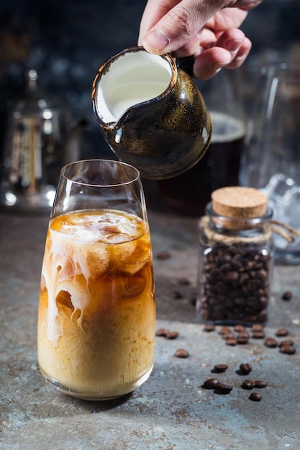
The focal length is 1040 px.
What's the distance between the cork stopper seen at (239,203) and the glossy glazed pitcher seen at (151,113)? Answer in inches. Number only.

5.9

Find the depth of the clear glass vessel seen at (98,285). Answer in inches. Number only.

23.7

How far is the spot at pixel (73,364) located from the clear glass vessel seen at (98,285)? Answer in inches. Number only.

2.1

